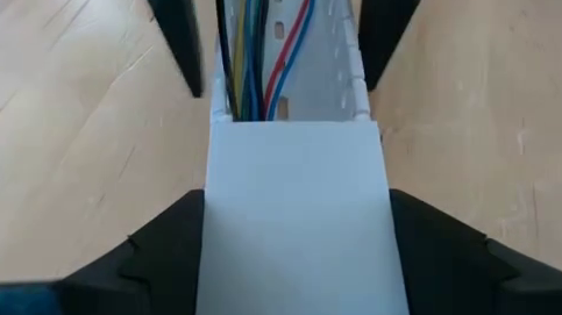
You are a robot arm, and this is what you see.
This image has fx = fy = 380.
From point (543, 70), how far is the flat white cover at pixel (294, 233) in cm?
16.7
From point (136, 85), how far is point (310, 124) in cm?
11.0
From point (286, 185), how far is point (282, 271) in cm?
2.2
From point (432, 158), how far is point (360, 255) in cm?
8.8
how much further is point (543, 70) than the flat white cover at pixel (294, 233) from the cam
[cm]
9.4
Which is nearest the camera out of point (432, 158) and point (282, 271)?
point (282, 271)
depth of point (136, 85)
[cm]
17.9
